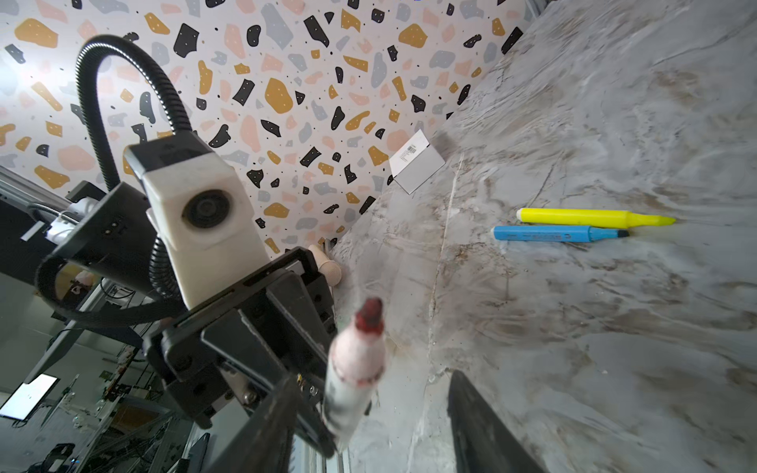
Operator: Relative to the TCP, is the blue pen near (552,235) off to the right?
Robot: Yes
Operator: how far left or right do the fingers have to go to be in line with the yellow pen near (590,216)
Robot: Right by 20.0 centimetres
Operator: How far back from the lens is the yellow pen near (590,216)?
Robot: 24.7 centimetres
